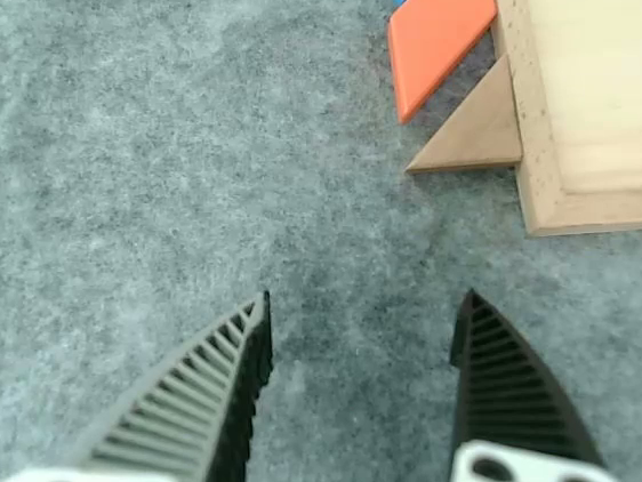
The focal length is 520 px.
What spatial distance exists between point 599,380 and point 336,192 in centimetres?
8.4

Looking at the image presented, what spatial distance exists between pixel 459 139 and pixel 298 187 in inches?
1.80

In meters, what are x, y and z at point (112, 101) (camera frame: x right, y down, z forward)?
(-0.060, -0.040, 0.149)

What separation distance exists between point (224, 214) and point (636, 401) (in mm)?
118

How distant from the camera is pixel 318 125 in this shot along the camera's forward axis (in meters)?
0.150

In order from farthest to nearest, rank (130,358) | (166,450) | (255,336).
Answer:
(130,358), (255,336), (166,450)

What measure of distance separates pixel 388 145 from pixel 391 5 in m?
0.047

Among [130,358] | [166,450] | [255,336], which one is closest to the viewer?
[166,450]

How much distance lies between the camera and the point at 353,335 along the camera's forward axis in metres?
0.135

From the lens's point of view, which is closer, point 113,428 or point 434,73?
point 113,428

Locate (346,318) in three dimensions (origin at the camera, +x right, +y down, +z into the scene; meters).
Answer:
(0.007, 0.020, 0.136)

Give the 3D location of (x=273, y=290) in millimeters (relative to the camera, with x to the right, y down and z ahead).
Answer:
(-13, 13, 137)

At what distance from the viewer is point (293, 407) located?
13.1 cm

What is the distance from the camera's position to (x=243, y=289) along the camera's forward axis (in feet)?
0.449

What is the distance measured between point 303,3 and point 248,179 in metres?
0.060

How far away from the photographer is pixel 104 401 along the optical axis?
12.9 cm

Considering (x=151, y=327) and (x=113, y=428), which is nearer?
(x=113, y=428)

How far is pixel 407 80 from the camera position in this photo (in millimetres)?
144

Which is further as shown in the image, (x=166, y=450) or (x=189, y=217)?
(x=189, y=217)

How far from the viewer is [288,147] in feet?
0.484

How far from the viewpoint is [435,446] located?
0.131 m

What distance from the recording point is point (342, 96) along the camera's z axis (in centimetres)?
15.2
